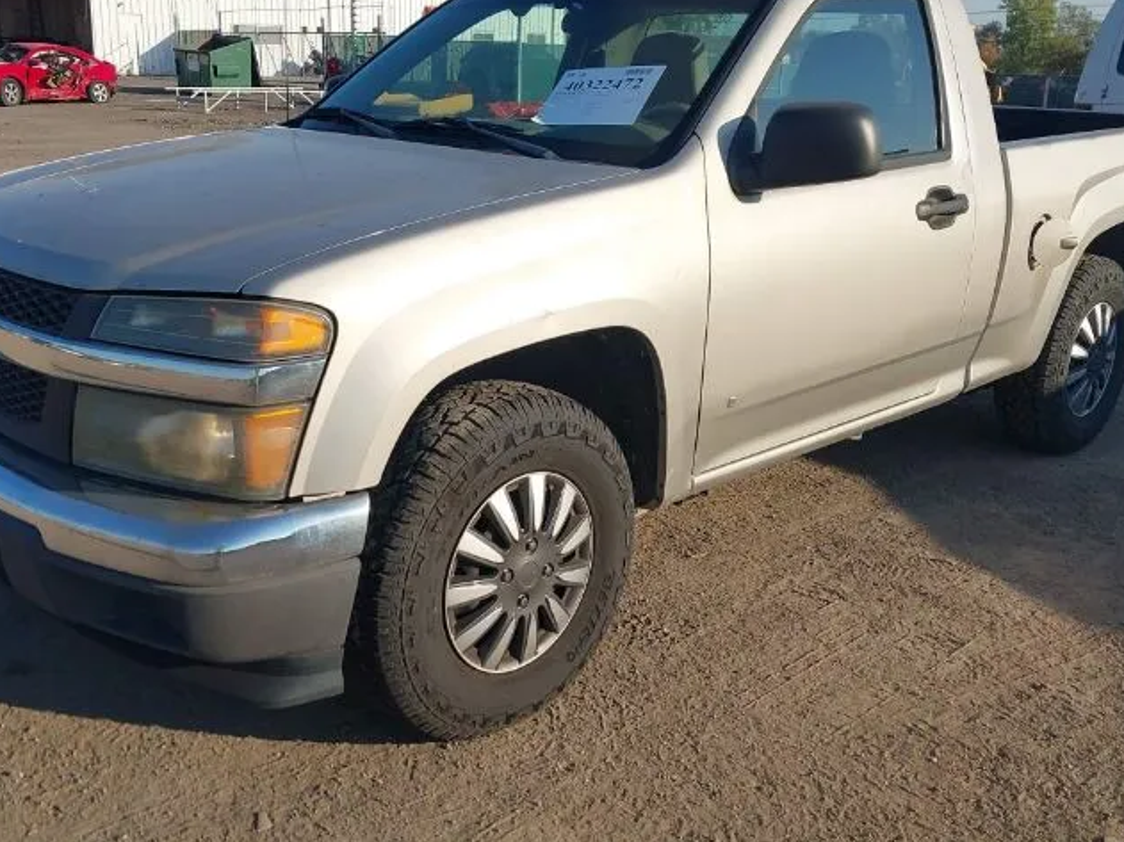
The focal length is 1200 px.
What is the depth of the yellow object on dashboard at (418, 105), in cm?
381.4
